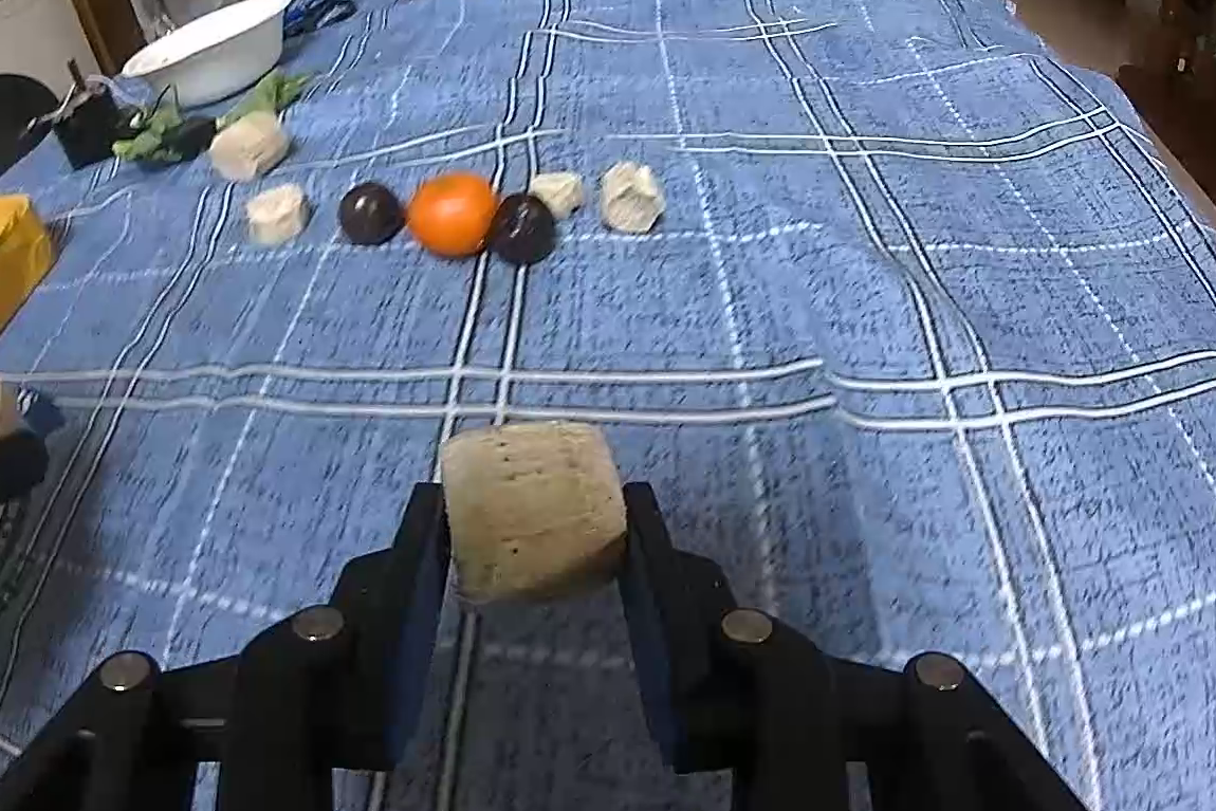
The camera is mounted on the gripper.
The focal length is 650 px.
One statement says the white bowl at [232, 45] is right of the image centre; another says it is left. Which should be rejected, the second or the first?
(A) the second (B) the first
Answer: B
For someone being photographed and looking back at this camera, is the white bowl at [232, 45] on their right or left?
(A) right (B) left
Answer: A
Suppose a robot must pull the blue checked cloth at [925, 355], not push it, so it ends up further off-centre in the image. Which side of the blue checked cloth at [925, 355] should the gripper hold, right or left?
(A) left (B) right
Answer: B
